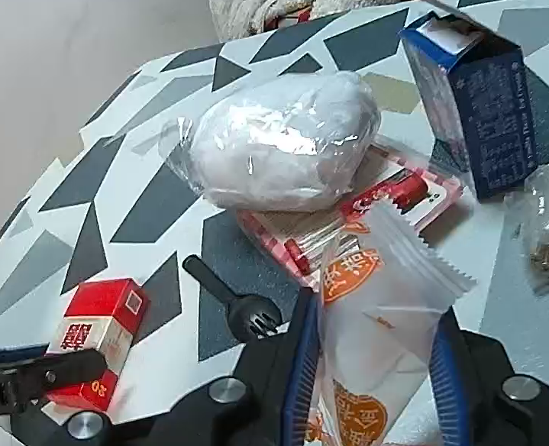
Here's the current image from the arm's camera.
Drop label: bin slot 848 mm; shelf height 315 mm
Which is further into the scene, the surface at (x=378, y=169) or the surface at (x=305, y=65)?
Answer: The surface at (x=305, y=65).
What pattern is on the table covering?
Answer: Grey, white and beige geometric shapes, many of them triangles.
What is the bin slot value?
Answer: The bin slot value is 848 mm.
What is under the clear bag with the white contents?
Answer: A flat red-and-white packet is under it.
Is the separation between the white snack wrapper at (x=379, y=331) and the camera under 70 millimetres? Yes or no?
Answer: No.
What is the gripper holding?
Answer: It appears to be holding a translucent white wrapper with orange markings between its black fingers.
